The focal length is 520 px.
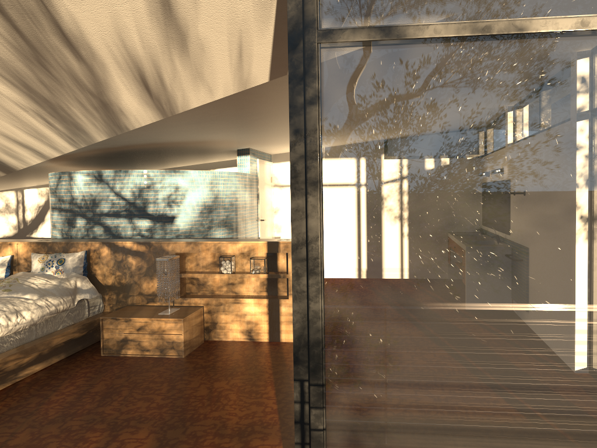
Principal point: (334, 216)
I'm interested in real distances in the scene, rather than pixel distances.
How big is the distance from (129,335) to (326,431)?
3173mm

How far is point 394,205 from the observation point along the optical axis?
1.92 meters

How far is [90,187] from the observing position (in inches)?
236

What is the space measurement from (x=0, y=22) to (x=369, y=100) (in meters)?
2.27

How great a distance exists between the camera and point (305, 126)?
1.94 m

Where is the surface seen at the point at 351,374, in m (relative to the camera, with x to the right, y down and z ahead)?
(0.06, 0.60, 1.97)

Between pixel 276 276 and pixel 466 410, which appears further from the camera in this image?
pixel 276 276

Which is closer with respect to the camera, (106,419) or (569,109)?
(569,109)

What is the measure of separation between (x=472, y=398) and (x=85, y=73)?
3242mm

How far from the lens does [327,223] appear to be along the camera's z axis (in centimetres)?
195

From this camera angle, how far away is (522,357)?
1.89 m

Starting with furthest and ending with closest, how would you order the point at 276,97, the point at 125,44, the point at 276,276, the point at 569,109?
the point at 276,276
the point at 276,97
the point at 125,44
the point at 569,109

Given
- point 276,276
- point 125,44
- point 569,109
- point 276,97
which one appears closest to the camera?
point 569,109

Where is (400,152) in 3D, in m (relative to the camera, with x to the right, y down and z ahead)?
(0.24, -0.24, 1.91)

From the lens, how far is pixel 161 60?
3.35 m

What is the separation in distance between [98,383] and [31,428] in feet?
2.47

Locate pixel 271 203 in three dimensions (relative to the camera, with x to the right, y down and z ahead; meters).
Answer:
(-1.06, -0.22, 8.71)

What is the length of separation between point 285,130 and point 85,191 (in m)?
2.45

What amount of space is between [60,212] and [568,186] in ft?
19.9

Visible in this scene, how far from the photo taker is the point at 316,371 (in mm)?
1977

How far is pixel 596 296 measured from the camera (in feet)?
6.07

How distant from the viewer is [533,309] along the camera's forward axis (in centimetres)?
188
